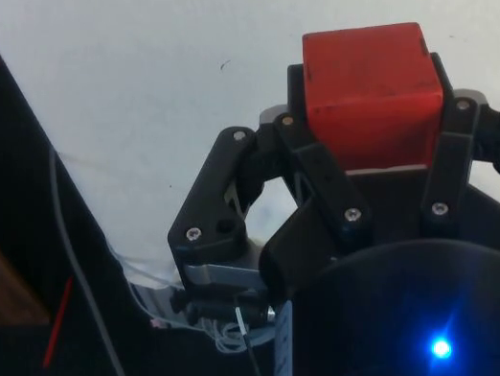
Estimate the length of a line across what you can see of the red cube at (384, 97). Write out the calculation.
True size ≈ 4.1 cm
Edge pixels: (306, 104), (442, 93)
Size in pixels = √((442 - 306)² + (104 - 93)²) = 136 px
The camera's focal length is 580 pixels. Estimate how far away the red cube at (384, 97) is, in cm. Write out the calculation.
Depth = focal length × true size / size in pixels = 580 × 4.1 / 136 = 17.5 cm
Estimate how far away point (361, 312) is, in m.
0.110
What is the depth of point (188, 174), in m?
0.726
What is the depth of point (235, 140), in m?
0.183
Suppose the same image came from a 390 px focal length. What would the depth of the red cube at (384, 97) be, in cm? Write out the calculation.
Depth = focal length × true size / size in pixels = 390 × 4.1 / 136 = 11.8 cm
